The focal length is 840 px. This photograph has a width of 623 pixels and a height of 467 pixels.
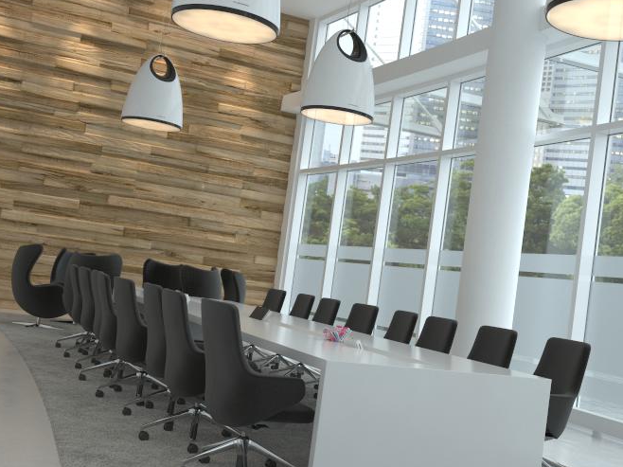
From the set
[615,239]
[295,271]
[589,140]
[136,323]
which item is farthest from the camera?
[295,271]

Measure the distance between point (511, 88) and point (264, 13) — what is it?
3.82 m

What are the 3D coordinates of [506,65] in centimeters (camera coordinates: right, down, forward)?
(221, -190, 944)

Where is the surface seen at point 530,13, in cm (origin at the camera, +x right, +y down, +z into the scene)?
(249, -250, 944)

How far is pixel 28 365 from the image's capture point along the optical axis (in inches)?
318

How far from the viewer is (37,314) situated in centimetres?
1177

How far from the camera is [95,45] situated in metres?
15.1

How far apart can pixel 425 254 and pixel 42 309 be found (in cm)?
537

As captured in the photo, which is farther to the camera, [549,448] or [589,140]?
[589,140]

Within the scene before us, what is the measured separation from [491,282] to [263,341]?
15.0 feet

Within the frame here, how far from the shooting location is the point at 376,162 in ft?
44.3

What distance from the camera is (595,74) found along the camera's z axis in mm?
9275

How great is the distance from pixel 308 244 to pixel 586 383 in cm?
770

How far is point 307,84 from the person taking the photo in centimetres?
982

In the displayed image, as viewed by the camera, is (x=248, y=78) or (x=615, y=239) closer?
(x=615, y=239)

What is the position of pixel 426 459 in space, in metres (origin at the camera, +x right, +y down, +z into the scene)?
(0.64, 1.27, 4.65)

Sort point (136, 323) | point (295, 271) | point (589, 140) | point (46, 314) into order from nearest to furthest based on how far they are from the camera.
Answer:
point (136, 323), point (589, 140), point (46, 314), point (295, 271)

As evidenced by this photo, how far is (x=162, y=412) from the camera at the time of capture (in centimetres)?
640

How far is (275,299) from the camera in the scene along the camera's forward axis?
425 inches

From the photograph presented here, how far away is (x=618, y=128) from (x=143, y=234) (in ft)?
30.3

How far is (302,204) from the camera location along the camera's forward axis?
16067 mm

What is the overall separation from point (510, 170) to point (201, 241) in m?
7.67

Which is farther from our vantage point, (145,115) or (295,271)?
(295,271)
